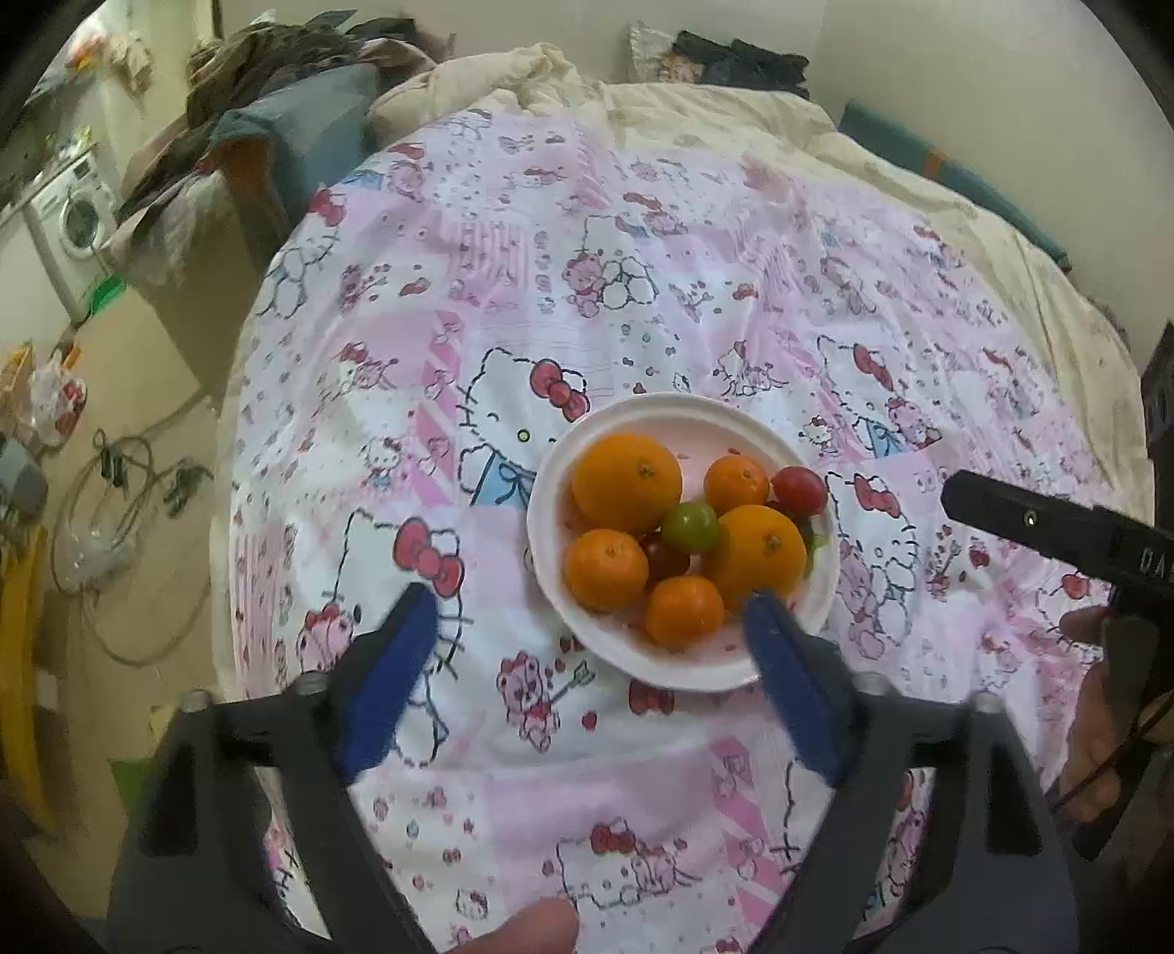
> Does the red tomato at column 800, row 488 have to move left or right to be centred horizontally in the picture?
Left.
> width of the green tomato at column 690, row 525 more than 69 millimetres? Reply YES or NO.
NO.
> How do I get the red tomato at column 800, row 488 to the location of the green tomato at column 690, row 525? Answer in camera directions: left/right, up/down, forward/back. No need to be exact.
81 millimetres left / 18 millimetres down / 31 millimetres back.
